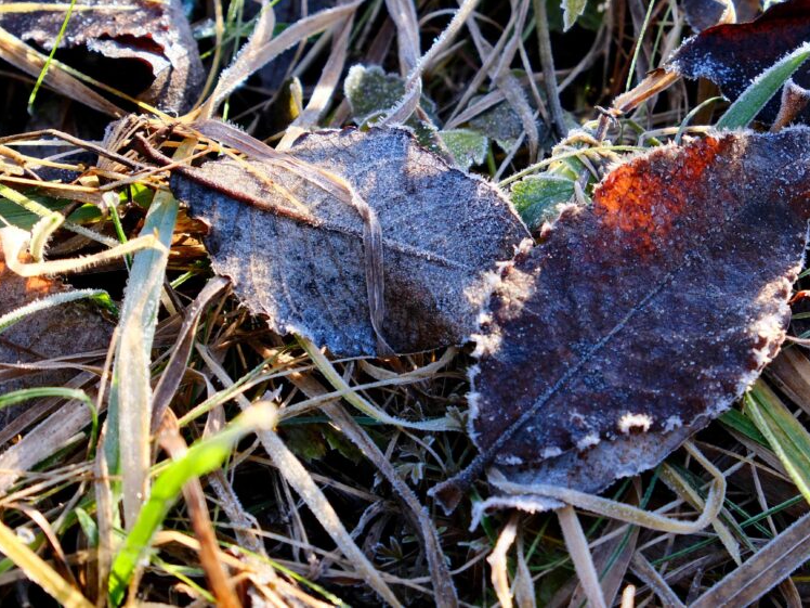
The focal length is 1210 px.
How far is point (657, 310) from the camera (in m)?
0.18
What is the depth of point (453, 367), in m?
0.19
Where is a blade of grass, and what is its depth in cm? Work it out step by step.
Location: (139, 358)
Endpoints: (107, 526), (185, 143)
Span in pixels = sqrt((185 - 107)**2 + (526 - 143)**2) = 391 px
Real span ~ 5.7 cm
Distance = focal length * real span / span in pixels = 1210 * 5.7 / 391 = 17.6 cm
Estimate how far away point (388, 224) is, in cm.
18.9
